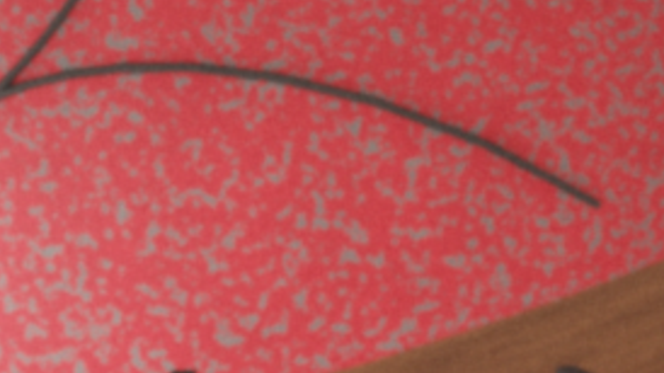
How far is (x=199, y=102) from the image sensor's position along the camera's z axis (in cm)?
36.8

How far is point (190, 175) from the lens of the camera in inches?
14.68

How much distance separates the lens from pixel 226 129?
37.3cm

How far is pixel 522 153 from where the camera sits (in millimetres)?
404

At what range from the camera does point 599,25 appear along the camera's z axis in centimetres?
40.2

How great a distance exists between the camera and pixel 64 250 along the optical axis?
367mm
